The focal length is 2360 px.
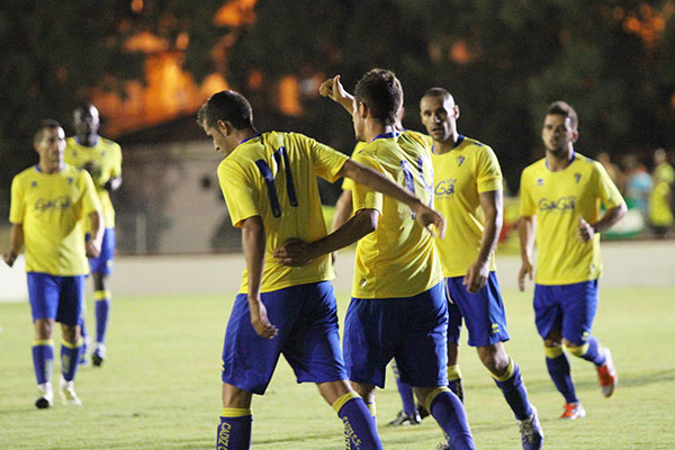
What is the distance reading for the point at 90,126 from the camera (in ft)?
83.1

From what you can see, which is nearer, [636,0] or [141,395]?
[141,395]

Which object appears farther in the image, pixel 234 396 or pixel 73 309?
pixel 73 309

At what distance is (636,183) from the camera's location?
1912 inches

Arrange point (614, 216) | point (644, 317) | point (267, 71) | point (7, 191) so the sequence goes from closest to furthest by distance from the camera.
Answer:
1. point (614, 216)
2. point (644, 317)
3. point (7, 191)
4. point (267, 71)

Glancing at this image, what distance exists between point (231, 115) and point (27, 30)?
2426 inches

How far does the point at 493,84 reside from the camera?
68.9 meters

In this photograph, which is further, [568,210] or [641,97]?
[641,97]

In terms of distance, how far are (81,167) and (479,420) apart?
9.61 metres

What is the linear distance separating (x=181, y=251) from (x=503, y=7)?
17235mm

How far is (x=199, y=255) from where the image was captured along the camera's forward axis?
4994 centimetres

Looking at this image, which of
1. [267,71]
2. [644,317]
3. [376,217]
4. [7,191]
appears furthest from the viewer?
[267,71]

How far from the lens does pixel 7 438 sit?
16.2m

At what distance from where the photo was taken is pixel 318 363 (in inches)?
445

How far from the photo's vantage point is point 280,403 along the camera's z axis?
19.2 metres

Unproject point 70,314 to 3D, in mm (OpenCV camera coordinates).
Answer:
(-2237, 749, 19734)

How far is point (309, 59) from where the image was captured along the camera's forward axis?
239ft

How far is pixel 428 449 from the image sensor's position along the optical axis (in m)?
14.8

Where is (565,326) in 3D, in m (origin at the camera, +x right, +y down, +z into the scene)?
(1.68, 0.75, 17.36)

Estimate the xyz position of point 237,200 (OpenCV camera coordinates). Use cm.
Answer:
(-45, -11, 1070)

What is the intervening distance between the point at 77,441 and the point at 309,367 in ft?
16.2

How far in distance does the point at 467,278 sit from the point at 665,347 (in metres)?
13.2

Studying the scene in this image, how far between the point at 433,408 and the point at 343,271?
3397 cm
